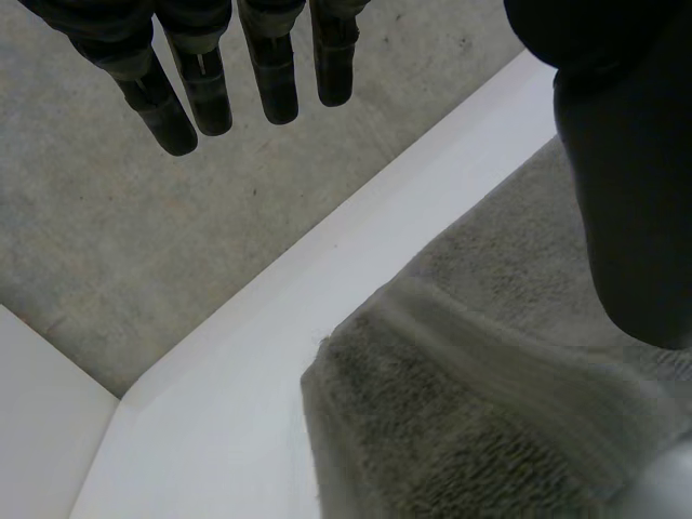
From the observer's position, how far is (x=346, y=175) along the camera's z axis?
67.4 centimetres

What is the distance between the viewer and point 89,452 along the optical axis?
49.0 cm

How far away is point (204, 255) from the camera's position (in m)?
0.635

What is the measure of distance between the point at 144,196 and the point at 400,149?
39.5cm

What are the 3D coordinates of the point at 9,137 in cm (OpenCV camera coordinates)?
(-43.0, -16.0, 53.6)

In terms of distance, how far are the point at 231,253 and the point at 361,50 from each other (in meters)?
0.368

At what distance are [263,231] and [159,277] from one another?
0.165 metres

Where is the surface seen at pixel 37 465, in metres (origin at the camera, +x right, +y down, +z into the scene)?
(-0.313, 0.205, 0.425)

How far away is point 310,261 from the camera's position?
0.541 metres

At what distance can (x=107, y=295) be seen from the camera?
606mm

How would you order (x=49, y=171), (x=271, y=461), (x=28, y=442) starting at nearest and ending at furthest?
1. (x=271, y=461)
2. (x=28, y=442)
3. (x=49, y=171)

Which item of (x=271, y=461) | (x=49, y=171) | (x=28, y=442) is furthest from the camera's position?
(x=49, y=171)

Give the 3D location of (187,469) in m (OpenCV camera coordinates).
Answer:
(-0.119, 0.154, 0.314)

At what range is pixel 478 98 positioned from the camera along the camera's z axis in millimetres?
661

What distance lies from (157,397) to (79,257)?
0.783 ft

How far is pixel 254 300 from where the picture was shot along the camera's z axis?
56.4 centimetres

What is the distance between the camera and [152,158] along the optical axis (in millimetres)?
589

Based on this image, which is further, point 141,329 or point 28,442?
point 141,329

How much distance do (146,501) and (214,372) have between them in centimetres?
14.3

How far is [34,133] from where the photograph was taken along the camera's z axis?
54.2 centimetres

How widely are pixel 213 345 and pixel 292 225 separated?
0.229 meters

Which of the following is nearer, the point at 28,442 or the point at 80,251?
the point at 28,442

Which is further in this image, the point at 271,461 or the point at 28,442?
the point at 28,442
